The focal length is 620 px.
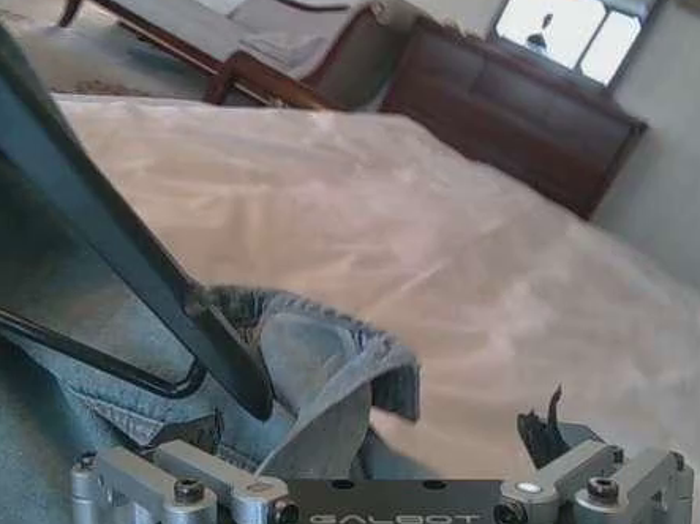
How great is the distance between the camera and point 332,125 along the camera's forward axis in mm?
1145

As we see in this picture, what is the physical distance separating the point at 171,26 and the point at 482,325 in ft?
10.23

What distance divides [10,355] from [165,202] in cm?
29.1

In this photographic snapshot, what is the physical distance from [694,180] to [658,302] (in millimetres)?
2296

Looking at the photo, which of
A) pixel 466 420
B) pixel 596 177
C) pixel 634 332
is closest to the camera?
pixel 466 420

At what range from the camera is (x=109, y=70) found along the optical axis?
10.469 feet

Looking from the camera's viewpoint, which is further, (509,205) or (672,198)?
(672,198)

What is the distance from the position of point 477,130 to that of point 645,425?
2.52 m

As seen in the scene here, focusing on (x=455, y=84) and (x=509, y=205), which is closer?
(x=509, y=205)

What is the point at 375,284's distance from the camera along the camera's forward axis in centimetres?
60.2

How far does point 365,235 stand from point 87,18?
3840mm

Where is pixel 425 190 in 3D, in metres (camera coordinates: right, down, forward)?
(0.125, -0.118, 1.027)

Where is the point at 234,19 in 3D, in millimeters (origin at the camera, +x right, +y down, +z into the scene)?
(-695, -1462, 3757)

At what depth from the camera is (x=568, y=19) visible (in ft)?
10.19

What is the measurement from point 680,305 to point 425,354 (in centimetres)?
83.3

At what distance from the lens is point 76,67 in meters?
3.00

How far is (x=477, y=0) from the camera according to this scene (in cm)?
330.6

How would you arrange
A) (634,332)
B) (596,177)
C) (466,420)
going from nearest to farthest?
(466,420)
(634,332)
(596,177)

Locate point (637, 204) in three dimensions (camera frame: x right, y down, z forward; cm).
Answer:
(146.4, -29.3, 315.9)

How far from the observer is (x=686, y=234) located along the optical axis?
308.9 cm

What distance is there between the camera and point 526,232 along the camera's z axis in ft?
3.50

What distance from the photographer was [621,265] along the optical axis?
3.905 ft

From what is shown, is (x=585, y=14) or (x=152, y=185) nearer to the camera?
(x=152, y=185)
